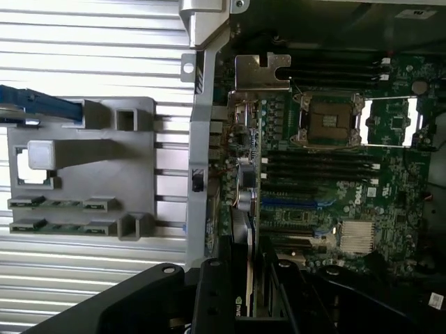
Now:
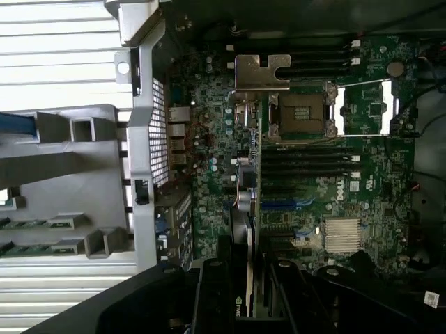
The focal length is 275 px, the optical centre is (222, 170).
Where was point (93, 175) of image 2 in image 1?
[127, 162]
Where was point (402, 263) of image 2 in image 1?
[409, 266]
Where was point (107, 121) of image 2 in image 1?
[147, 113]
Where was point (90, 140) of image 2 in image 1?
[131, 129]
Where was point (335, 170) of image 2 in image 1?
[355, 175]
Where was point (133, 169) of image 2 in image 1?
[191, 159]
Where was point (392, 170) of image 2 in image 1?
[408, 180]
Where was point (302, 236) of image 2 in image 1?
[320, 234]
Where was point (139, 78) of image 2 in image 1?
[200, 78]
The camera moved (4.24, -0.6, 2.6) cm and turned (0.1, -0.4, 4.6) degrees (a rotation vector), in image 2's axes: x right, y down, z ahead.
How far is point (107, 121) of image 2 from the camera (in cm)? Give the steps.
Match in image 1: (147, 113)
Lens distortion: small
With the camera's turn undone = (147, 113) rotated by (-0.1, 0.4, -4.6) degrees = (145, 120)
Parallax in x = 145 - 107 = 38 px
Pixels from centre = 145 - 222 = -77 px
Depth = (focal length * move right - pixels from centre * move ahead) / parallax = (275 * 4.24 - (-77) * 2.6) / 38 = (1166 - (-200.2)) / 38 = 1366.2 / 38 = 36.0 cm
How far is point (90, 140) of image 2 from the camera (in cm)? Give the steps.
Match in image 1: (131, 129)
Lens distortion: small
With the camera's turn undone = (131, 129) rotated by (-0.1, 0.4, -4.6) degrees = (130, 137)
Parallax in x = 130 - 90 = 40 px
Pixels from centre = 130 - 222 = -92 px
Depth = (focal length * move right - pixels from centre * move ahead) / parallax = (275 * 4.24 - (-92) * 2.6) / 40 = (1166 - (-239.2)) / 40 = 1405.2 / 40 = 35.1 cm
